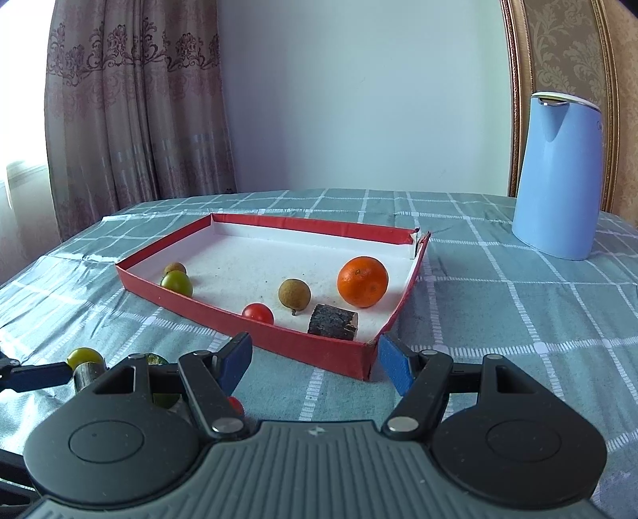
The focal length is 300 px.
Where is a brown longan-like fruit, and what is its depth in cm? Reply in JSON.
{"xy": [294, 293], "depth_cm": 25.7}
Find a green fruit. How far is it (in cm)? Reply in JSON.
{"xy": [176, 282], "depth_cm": 27.4}
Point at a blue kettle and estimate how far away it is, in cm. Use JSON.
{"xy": [558, 175], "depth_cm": 29.0}
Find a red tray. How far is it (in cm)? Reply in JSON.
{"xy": [278, 339], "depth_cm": 20.6}
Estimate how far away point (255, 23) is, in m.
0.985
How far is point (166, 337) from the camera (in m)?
0.244
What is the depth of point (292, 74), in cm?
105.4
